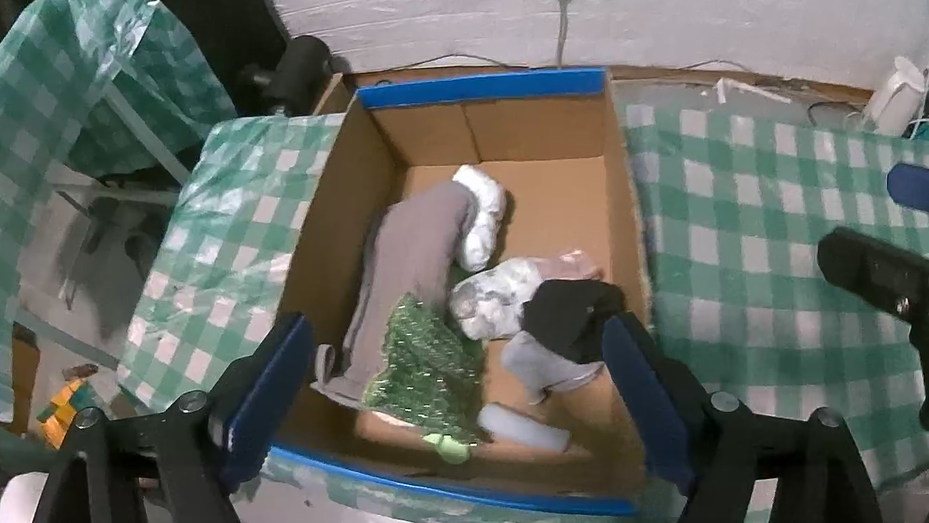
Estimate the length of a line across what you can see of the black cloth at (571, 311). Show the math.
Actual span ≈ 5.0 cm
Endpoints: (553, 352), (586, 279)
Span in the image = √((586 - 553)² + (352 - 279)²) = 80 px
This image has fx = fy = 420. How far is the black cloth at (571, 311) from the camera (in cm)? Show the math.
Depth = focal length × actual span / span in the image = 420 × 5.0 / 80 = 26.2 cm
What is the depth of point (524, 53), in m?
0.962
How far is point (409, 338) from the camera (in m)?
0.248
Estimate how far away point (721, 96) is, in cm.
85.5
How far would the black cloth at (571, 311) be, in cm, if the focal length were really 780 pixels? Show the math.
Depth = focal length × actual span / span in the image = 780 × 5.0 / 80 = 48.8 cm
